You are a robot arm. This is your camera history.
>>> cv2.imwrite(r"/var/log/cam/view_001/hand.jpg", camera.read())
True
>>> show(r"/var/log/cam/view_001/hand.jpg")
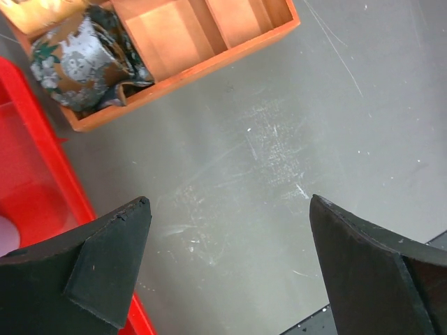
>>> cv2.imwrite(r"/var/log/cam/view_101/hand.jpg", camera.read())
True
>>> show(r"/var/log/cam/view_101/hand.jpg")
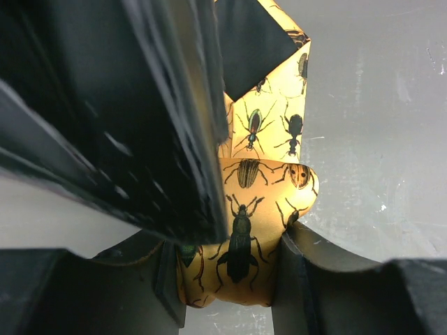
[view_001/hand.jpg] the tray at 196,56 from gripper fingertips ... 0.228m.
